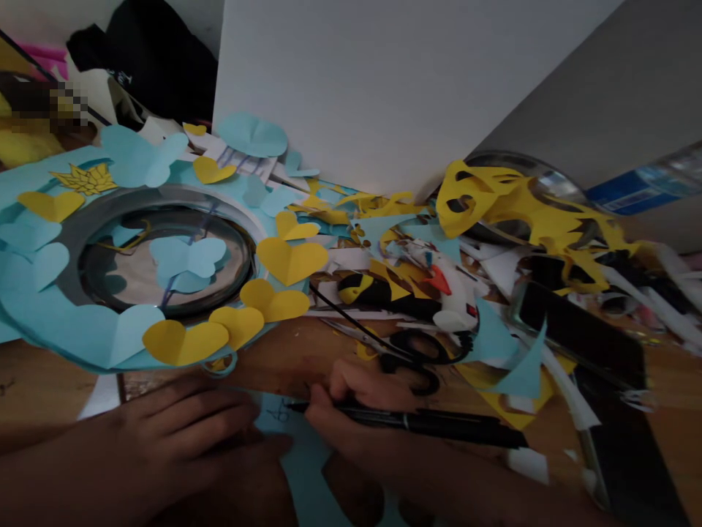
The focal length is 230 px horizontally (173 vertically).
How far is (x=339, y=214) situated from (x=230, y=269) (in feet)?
0.46

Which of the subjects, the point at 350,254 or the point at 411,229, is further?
the point at 411,229

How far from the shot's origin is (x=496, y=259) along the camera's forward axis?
0.34 metres

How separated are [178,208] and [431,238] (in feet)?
0.91

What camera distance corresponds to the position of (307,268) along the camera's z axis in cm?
17.0

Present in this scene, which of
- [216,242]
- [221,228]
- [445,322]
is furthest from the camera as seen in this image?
[445,322]

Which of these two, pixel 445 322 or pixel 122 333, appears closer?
pixel 122 333

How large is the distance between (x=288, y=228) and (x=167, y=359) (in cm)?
14.0

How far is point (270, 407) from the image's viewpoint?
0.540 ft

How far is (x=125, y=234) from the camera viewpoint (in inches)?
5.45

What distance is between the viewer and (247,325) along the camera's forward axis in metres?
0.14

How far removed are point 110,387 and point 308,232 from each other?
0.20 metres

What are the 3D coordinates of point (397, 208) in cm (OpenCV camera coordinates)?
(5.1, -8.8, 30.6)

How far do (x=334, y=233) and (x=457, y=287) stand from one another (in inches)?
5.38

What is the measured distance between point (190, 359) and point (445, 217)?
289 mm

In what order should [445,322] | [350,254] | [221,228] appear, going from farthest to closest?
1. [350,254]
2. [445,322]
3. [221,228]

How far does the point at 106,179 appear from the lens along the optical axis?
11.7cm

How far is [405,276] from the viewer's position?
0.925 feet

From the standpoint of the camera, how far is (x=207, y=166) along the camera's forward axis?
150 mm

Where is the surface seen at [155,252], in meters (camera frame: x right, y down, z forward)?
(-0.142, -0.011, 0.140)

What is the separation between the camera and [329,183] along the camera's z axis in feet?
0.99

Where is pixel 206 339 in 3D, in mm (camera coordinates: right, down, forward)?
(-87, 63, 125)

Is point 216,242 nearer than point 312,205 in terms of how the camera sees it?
Yes
